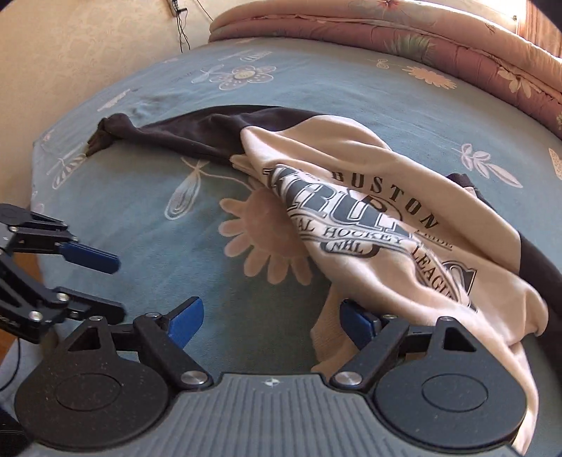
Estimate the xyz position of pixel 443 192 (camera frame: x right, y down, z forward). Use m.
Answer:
(0.165, -0.047, 0.210)

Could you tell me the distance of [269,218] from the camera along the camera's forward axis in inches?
10.24

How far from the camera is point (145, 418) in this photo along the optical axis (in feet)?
0.128

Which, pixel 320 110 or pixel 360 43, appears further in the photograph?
pixel 360 43

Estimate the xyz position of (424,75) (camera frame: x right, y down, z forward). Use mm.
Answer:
(393, -430, 489)

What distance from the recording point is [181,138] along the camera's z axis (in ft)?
1.102

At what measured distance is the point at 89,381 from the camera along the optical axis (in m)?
0.045

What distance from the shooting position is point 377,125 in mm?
348

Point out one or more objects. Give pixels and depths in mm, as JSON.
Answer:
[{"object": "beige sweatshirt", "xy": [386, 196], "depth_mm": 247}, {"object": "blue-grey flowered sheet", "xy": [158, 281], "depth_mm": 234}, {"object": "folded pink quilt", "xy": [386, 31], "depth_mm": 572}]

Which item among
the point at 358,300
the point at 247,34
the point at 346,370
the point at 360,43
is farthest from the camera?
the point at 247,34

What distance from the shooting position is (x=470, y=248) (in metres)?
0.196

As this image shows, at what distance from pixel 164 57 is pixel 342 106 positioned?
1630 millimetres

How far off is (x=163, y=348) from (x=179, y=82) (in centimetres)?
73.5

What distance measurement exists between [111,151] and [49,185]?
186 mm

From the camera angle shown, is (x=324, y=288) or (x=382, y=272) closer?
(x=382, y=272)

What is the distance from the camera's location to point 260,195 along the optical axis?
10.98 inches

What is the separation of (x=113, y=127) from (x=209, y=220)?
341 mm

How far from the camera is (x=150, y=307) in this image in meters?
0.218
